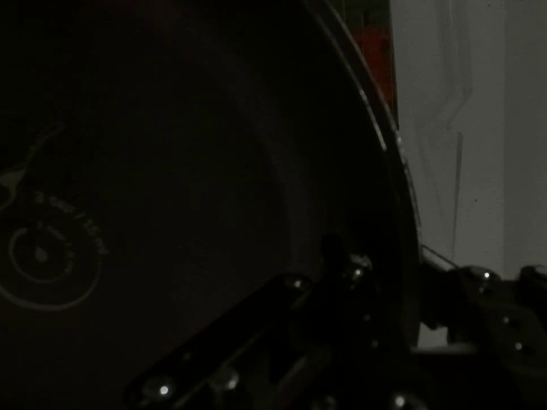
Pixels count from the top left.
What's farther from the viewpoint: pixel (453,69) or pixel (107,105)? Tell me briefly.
Pixel (453,69) is the more distant one.
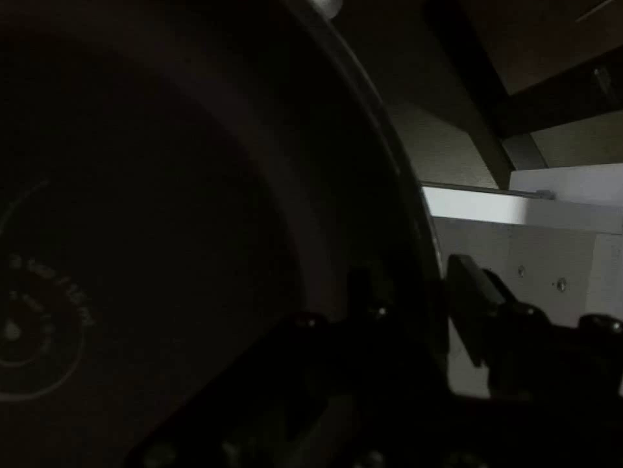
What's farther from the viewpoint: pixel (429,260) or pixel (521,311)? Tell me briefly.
Pixel (429,260) is the more distant one.
